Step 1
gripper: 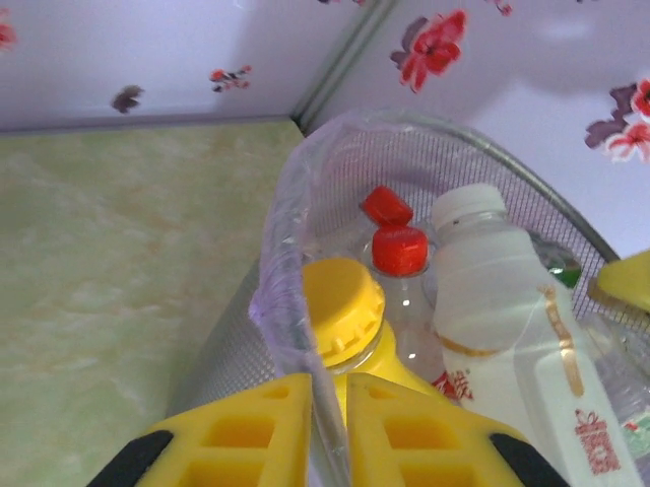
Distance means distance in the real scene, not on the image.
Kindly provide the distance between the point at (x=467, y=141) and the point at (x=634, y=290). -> Estimated: 5.0 in.
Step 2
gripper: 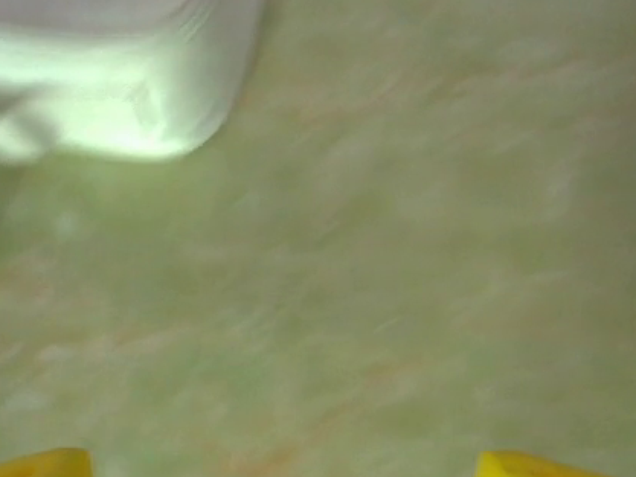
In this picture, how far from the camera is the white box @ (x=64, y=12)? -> The white box @ (x=64, y=12) sits about 9.9 in away.
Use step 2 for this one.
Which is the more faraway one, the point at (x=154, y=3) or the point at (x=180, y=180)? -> The farther one is the point at (x=180, y=180).
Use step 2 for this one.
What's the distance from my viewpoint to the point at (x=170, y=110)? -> About 11.7 in from the camera.
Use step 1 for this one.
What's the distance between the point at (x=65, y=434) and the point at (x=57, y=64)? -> 13.0 in
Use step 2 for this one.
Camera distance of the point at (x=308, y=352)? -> I'd say 11.3 in.
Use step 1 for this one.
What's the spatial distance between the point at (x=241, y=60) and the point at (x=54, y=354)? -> The distance is about 15.8 in.
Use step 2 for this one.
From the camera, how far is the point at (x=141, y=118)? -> It's roughly 11.6 in from the lens.
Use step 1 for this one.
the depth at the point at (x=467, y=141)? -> The point at (x=467, y=141) sits about 9.9 in away.
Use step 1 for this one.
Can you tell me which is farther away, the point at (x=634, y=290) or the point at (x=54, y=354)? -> The point at (x=54, y=354) is further away.
